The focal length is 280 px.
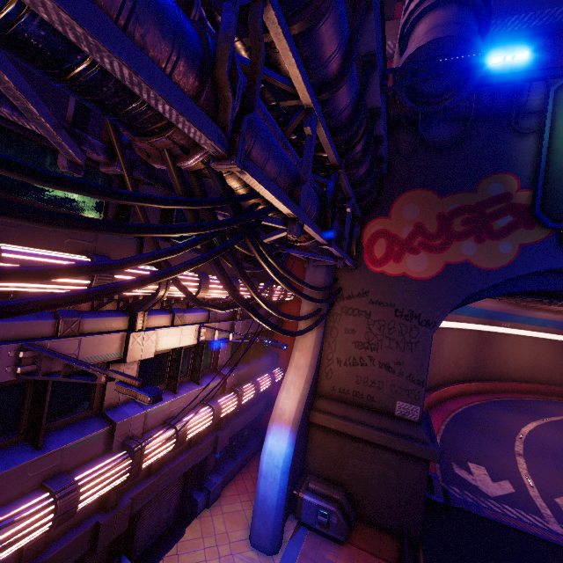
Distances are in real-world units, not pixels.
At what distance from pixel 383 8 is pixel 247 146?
6.89m

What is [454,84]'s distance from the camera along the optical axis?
975cm

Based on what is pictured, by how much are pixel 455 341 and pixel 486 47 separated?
29.7 metres

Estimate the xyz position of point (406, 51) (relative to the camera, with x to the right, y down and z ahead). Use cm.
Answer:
(417, -765, 937)

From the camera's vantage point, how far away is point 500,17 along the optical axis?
1310 centimetres

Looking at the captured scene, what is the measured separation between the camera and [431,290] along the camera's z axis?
1205 centimetres

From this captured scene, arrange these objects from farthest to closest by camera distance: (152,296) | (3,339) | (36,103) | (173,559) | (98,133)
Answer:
(173,559)
(152,296)
(98,133)
(3,339)
(36,103)

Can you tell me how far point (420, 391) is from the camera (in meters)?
11.9

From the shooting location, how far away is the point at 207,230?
360 centimetres

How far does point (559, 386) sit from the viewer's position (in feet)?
129

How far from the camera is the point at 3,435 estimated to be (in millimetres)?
5605

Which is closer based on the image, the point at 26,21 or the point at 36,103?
the point at 26,21

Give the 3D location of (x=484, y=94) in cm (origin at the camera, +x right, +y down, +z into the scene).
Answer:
(829, -765, 1152)

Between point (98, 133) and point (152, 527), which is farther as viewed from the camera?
point (152, 527)

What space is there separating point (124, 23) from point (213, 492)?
14.4m

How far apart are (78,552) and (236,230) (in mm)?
10436

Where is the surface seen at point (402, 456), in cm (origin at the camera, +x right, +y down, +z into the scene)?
(499, 721, 1162)

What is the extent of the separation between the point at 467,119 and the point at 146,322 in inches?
584

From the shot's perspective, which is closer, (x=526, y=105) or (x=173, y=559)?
(x=173, y=559)

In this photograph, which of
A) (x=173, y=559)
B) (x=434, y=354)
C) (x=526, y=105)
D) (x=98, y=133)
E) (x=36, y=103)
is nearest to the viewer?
(x=36, y=103)

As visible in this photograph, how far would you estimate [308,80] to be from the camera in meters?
5.00

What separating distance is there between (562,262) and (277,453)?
41.5 ft

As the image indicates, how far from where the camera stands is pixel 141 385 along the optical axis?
4023 mm
